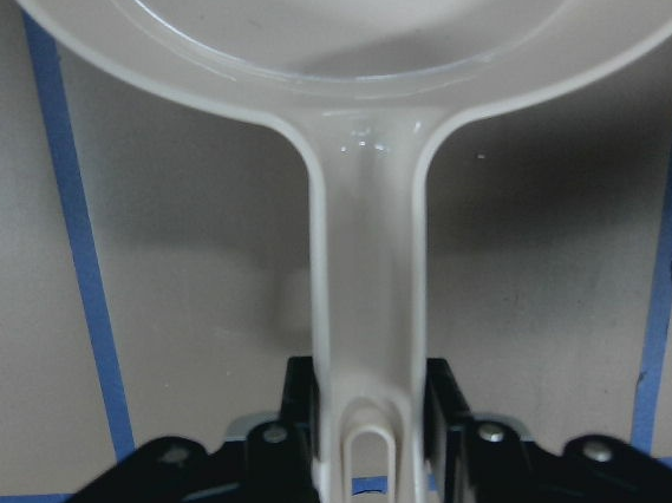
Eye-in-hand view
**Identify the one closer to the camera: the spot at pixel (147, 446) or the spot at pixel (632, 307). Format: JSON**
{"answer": "spot at pixel (147, 446)"}

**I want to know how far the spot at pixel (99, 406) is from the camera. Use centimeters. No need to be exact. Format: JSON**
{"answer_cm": 24}

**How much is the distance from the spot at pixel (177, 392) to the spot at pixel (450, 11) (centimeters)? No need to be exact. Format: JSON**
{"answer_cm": 19}

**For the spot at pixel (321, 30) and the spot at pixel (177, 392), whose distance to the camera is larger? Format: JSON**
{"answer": "spot at pixel (177, 392)"}

